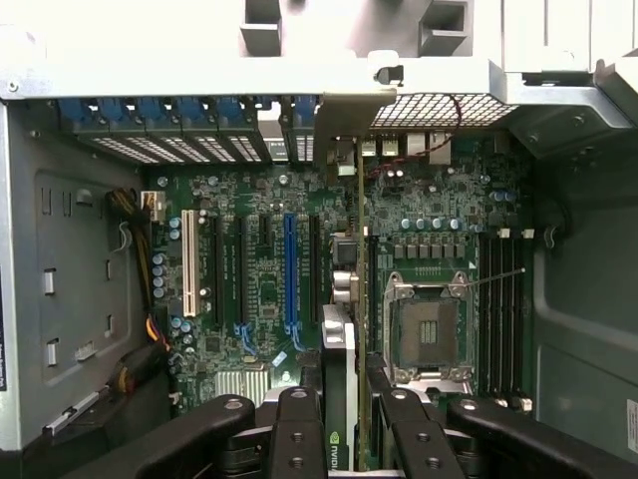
Find the motherboard. Give the pixel, then the depth in centimetres. Answer "unknown" if you can't see it. Answer: (260, 270), 32.7cm
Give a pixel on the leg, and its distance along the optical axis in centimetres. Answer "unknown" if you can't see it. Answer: unknown
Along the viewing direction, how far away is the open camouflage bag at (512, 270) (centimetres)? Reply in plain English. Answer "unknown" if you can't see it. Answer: unknown
At which pixel can you see the gpu, and how far away, in centimetres? Answer "unknown" if you can't see it. Answer: (338, 370), 12.8cm
